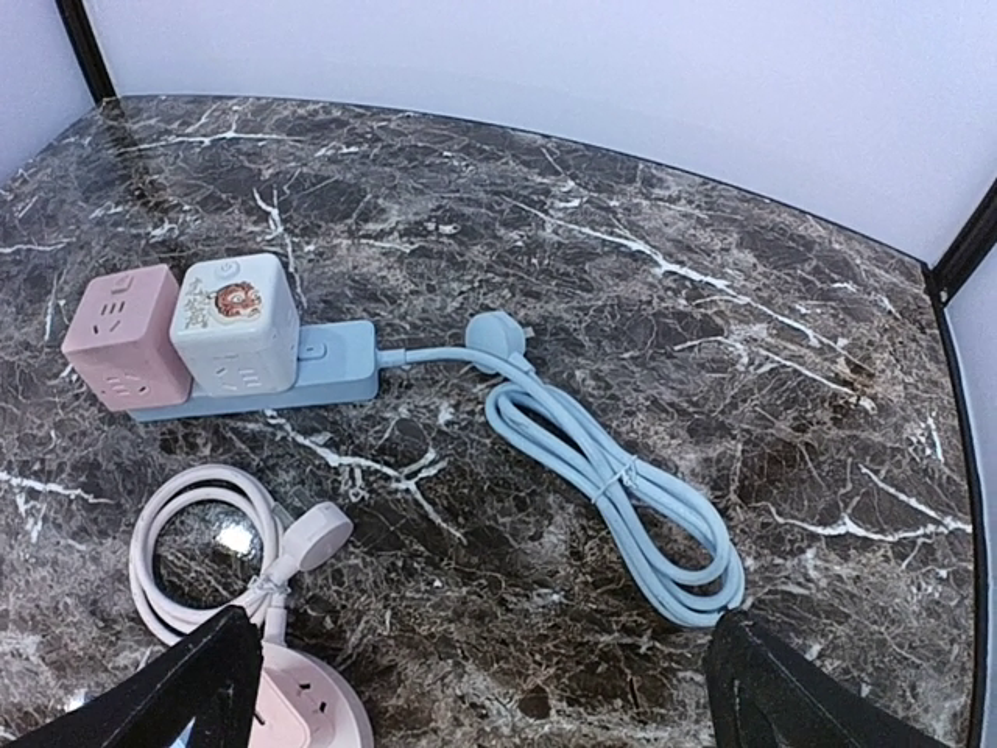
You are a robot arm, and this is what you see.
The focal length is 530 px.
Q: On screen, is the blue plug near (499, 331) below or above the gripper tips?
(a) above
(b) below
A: a
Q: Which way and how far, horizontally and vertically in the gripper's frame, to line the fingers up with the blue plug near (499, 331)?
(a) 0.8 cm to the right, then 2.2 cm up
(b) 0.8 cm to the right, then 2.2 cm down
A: b
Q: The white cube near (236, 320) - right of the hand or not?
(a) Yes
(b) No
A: b
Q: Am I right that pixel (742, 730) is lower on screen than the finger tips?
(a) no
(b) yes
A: b
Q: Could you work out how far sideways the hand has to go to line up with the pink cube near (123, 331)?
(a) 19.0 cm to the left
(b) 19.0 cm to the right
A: a
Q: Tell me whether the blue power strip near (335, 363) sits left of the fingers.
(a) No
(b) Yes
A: b
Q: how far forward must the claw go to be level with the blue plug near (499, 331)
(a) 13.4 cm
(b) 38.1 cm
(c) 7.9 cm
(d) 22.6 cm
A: d
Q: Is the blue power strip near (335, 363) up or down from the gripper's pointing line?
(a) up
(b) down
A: b
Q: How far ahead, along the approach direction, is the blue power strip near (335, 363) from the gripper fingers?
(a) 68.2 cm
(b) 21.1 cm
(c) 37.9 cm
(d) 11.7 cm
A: b
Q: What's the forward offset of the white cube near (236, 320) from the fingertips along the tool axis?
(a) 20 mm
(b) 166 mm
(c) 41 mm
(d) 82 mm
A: b
